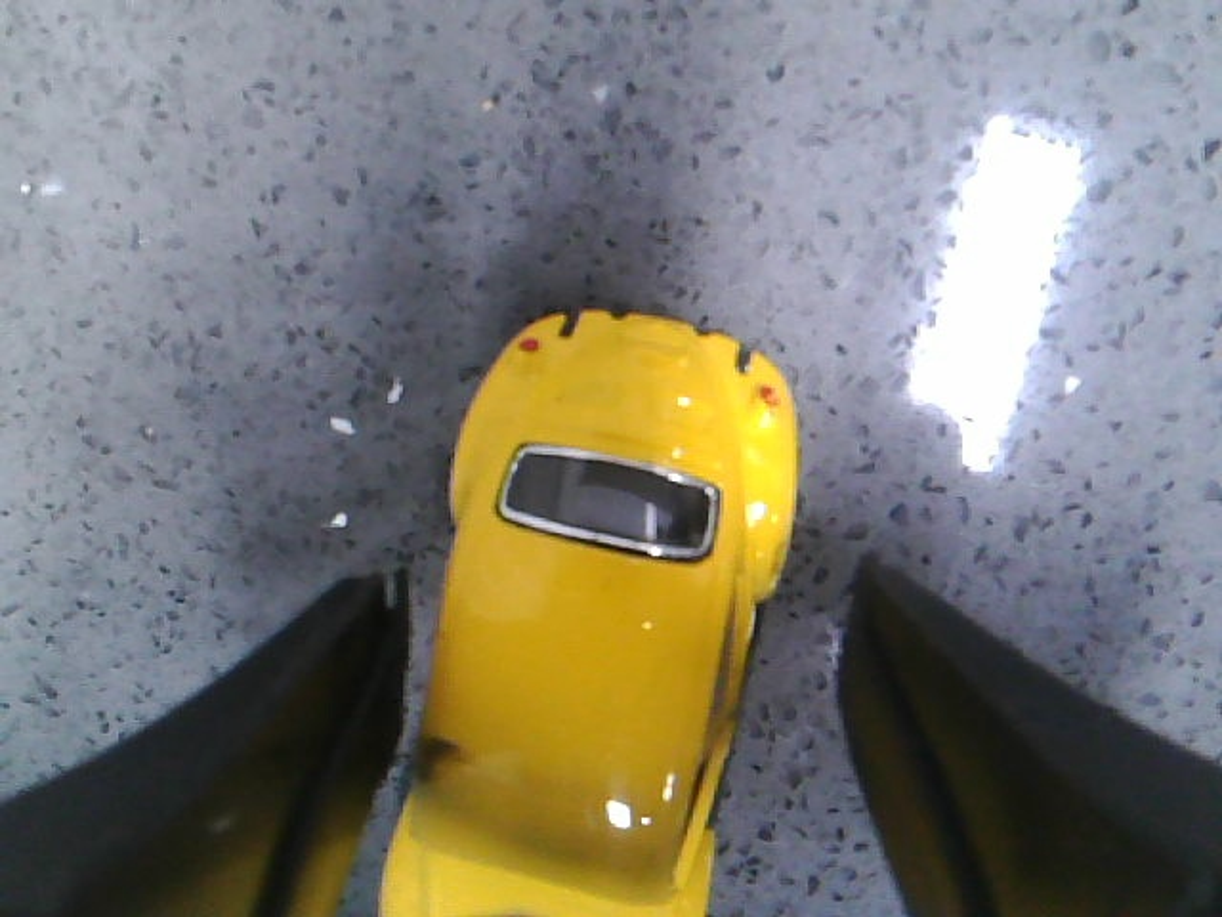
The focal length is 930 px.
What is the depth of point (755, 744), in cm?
14.7
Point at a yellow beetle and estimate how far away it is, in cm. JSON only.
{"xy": [625, 478], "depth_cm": 11.1}
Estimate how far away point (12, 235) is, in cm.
15.3
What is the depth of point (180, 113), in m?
0.146
